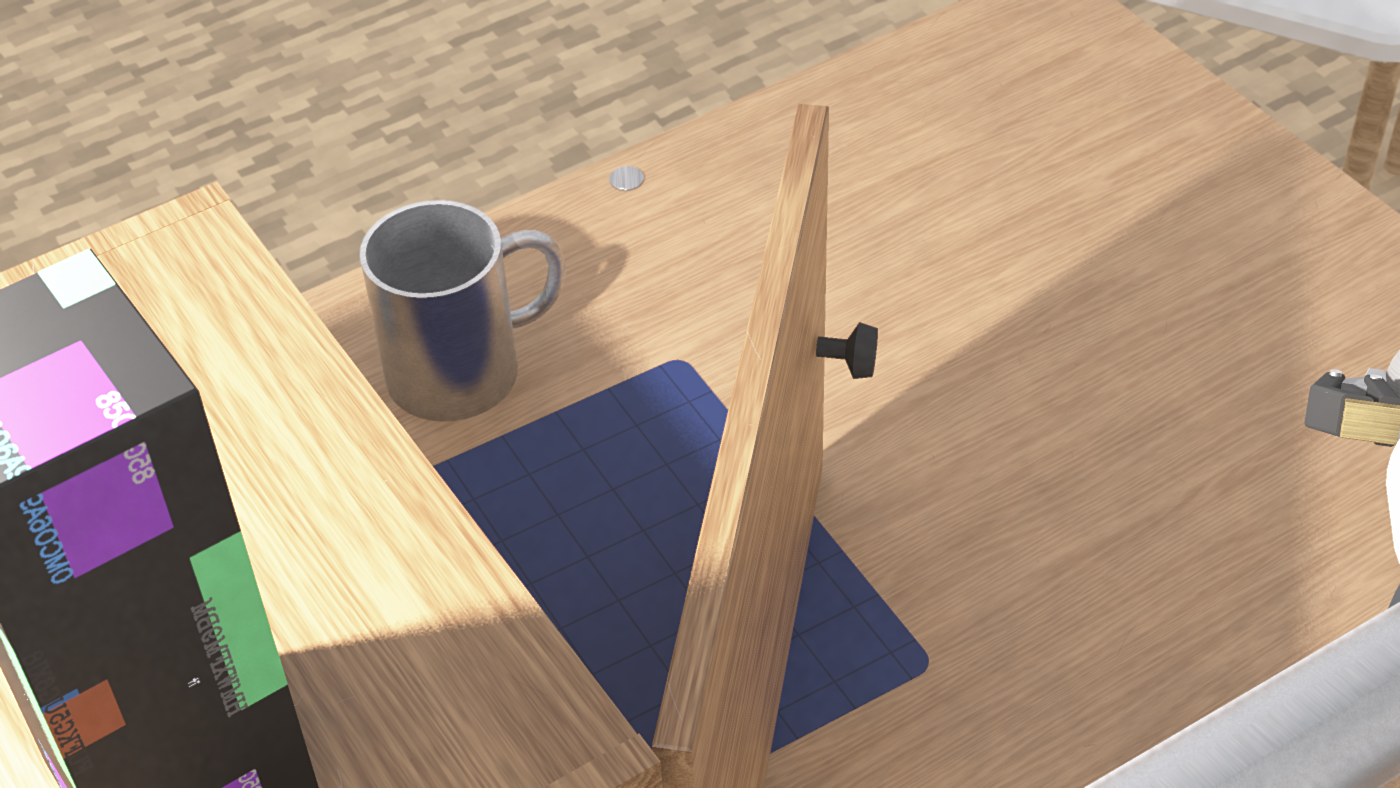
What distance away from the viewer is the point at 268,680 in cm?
65.5

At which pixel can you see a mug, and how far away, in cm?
[459, 326], 111.8 cm

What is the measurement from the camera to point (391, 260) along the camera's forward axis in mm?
1159

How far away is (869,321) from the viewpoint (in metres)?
1.211

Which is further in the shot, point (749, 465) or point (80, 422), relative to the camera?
point (749, 465)

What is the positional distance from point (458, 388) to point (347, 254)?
47.73 inches

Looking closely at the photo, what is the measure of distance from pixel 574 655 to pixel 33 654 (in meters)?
0.215

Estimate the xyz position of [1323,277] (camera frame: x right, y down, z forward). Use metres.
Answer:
(0.361, -0.067, 1.224)

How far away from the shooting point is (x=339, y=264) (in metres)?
2.315

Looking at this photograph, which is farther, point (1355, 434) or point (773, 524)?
point (773, 524)

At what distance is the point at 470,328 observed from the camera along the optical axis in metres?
1.123

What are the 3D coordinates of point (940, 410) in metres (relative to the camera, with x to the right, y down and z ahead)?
(0.132, 0.009, 1.163)

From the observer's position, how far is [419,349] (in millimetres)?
1127

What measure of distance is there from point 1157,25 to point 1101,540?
1.586 meters

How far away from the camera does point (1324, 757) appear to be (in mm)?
556

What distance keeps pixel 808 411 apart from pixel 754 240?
0.874ft

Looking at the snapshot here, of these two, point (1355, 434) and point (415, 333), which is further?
point (415, 333)

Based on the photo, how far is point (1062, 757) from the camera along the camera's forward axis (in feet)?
3.312
